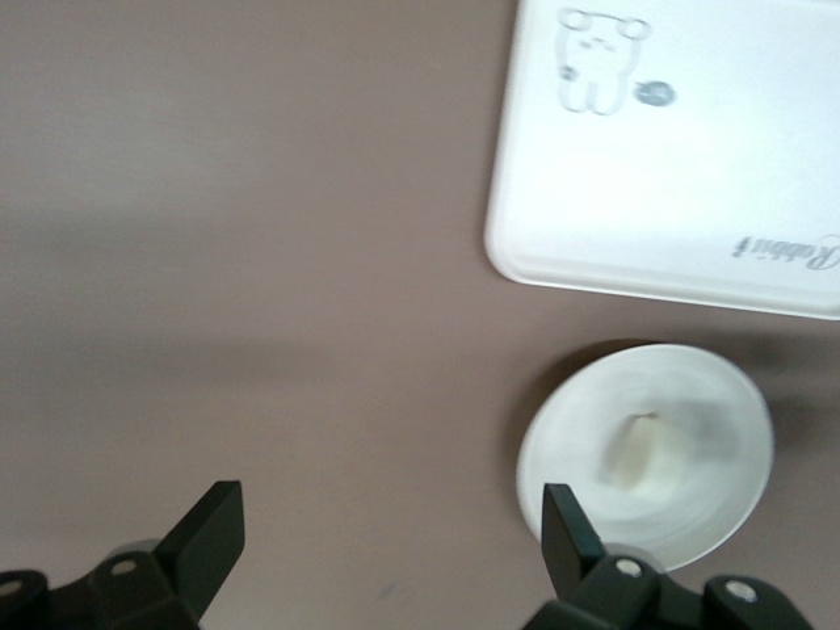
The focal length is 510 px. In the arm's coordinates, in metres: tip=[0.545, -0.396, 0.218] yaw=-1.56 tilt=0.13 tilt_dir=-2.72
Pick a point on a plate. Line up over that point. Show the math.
Plate: at (643, 453)
Where the gripper would land: (394, 344)
Error right in the image ≈ 0.194 m
Error up in the image ≈ -0.095 m
Image right, in the arm's axes = (cos(yaw), sin(yaw)) = (cos(-1.56), sin(-1.56)) = (0.011, -1.000)
Image up, in the arm's axes = (-sin(yaw), cos(yaw)) = (1.000, 0.011)
Move = error right × image right + error up × image up = 0.194 × (0.011, -1.000) + (-0.095) × (1.000, 0.011) = (-0.093, -0.195) m
New position = tip + move = (0.545, -0.396) + (-0.093, -0.195) = (0.452, -0.591) m
Length of the move = √((-0.093)² + (-0.195)²) = 0.216 m
Lined up before the move (within 0.02 m)? 0.216 ≥ 0.02, so no
